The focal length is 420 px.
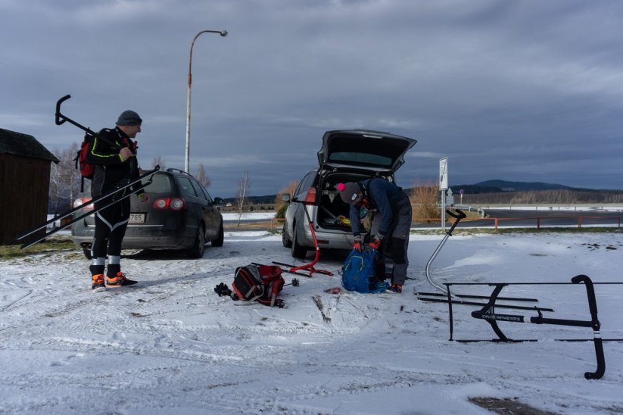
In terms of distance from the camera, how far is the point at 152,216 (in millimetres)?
6122

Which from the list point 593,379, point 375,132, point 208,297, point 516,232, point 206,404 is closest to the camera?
point 206,404

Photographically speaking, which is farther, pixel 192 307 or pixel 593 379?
pixel 192 307

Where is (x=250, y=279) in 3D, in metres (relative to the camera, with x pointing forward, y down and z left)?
(4.32, 0.74, 0.63)

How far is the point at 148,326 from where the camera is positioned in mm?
3567

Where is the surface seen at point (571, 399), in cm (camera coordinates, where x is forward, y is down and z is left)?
(243, 111, -151)

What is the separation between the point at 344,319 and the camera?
404cm

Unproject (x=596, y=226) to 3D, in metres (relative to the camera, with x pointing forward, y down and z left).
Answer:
(20.94, 0.96, -14.23)

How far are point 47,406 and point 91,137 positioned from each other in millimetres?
3245

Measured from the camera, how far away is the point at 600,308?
497 cm

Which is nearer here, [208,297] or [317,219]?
[208,297]

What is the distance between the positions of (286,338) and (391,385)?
1128mm

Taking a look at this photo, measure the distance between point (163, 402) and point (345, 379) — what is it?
3.55 feet

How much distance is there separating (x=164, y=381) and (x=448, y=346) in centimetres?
215

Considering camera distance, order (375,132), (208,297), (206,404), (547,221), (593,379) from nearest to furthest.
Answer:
(206,404)
(593,379)
(208,297)
(375,132)
(547,221)

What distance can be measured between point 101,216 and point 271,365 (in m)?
2.87

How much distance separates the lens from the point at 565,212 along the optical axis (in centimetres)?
4568

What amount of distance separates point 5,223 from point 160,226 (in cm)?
863

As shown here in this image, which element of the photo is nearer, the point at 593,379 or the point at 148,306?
the point at 593,379

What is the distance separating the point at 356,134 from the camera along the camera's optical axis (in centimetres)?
633

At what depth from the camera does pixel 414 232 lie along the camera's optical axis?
53.1 ft

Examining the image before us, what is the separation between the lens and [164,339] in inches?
129

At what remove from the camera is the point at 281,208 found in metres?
35.0
